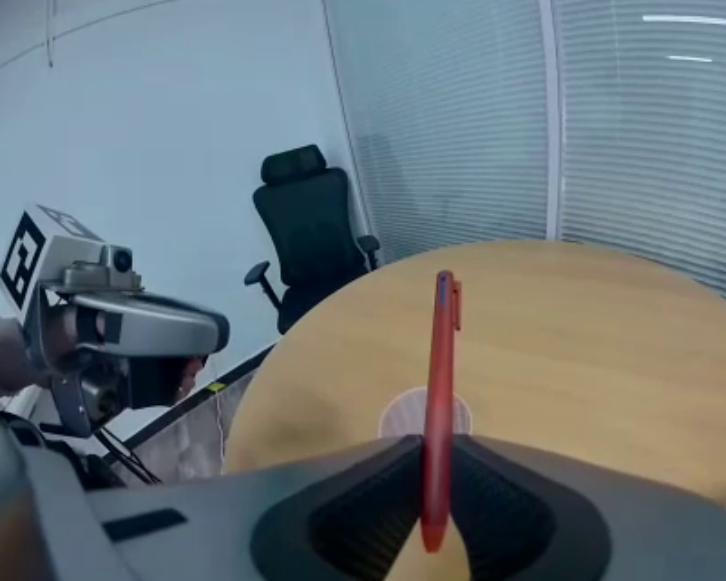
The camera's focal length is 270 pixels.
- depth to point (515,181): 75.3 centimeters.
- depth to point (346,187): 149.1 centimeters.
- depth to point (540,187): 68.7 centimeters.
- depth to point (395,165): 119.1 centimeters.
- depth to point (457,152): 89.2 centimeters.
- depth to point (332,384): 44.0 centimeters.
